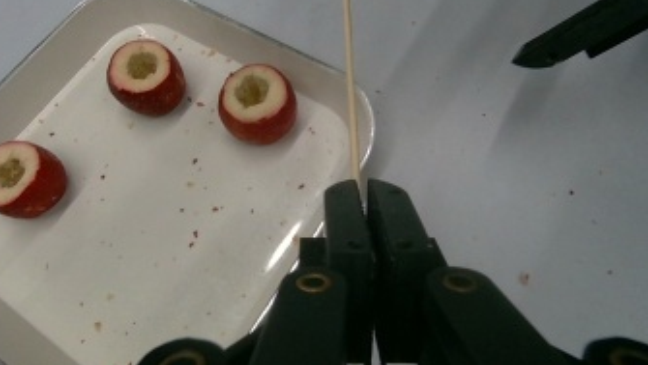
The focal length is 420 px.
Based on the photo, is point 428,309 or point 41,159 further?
point 41,159

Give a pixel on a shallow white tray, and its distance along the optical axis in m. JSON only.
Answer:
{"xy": [14, 80], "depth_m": 0.177}

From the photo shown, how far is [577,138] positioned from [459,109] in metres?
0.047

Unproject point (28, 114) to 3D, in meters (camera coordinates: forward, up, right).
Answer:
(0.184, 0.030, -0.132)

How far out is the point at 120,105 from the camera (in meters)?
0.186

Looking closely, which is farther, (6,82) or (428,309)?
(6,82)

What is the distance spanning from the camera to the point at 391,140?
17.5cm

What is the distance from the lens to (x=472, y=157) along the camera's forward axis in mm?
169

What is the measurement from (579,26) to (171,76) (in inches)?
5.70

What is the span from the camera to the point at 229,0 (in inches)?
8.25

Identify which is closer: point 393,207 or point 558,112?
point 393,207

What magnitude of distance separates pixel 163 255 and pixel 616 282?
165 mm

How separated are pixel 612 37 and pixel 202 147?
150 millimetres

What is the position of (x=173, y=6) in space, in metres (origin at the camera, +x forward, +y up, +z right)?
(0.192, 0.080, -0.069)

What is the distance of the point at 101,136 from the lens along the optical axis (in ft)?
0.591

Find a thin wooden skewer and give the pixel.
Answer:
(349,76)

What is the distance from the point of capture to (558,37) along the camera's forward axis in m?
0.132

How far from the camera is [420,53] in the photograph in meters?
0.190

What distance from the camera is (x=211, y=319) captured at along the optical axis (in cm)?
14.9
